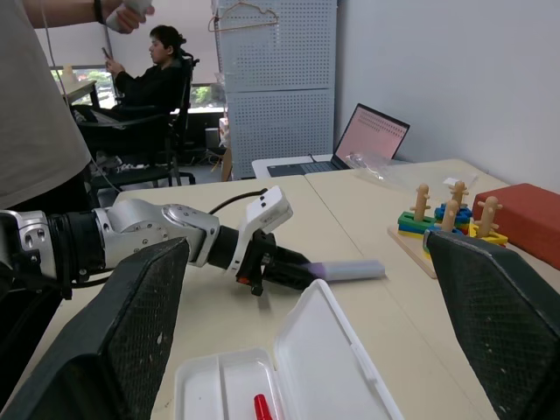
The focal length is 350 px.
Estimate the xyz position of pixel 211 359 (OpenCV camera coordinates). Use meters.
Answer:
(-0.062, 0.139, 0.327)

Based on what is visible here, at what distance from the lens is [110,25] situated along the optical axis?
0.807m

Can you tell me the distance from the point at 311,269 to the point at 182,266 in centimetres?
33.6

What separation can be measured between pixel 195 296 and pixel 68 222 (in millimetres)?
167

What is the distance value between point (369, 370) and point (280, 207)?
200 mm

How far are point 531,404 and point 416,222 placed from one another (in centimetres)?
48.1

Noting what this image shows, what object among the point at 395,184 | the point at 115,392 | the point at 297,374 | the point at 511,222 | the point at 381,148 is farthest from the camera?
the point at 381,148

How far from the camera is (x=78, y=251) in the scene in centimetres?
30.1

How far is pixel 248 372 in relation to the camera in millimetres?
318

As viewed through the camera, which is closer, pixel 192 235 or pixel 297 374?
pixel 297 374

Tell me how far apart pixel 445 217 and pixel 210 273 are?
32.0cm

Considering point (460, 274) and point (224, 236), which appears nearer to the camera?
point (460, 274)

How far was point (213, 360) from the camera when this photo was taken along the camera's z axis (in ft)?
1.073

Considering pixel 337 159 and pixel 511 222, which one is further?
pixel 337 159

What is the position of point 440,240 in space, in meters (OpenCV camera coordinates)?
(0.045, 0.007, 0.093)

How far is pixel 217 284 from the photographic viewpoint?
1.416 feet

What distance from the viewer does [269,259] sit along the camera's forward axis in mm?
392

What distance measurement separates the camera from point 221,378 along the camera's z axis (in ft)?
1.030

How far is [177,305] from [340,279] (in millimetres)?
362

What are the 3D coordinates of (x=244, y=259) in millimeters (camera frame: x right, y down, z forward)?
(-36, 53, 391)

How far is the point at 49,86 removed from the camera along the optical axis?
0.718 meters

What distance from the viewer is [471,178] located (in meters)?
0.738

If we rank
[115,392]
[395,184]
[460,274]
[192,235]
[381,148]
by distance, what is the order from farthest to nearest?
[381,148]
[395,184]
[192,235]
[460,274]
[115,392]
